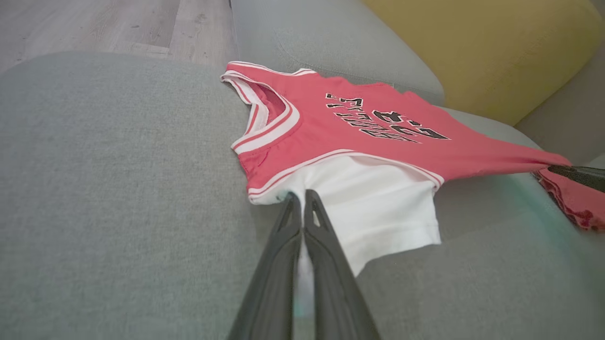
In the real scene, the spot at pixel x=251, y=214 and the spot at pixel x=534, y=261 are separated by 13.4 inches, point to point.
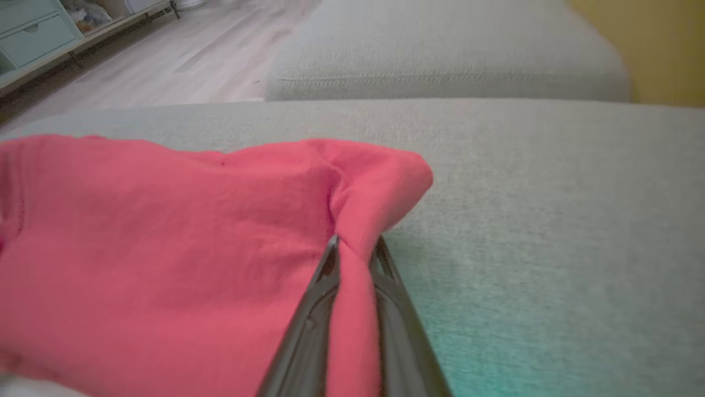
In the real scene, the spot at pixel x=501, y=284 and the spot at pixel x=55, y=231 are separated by 7.5 inches, point to point.
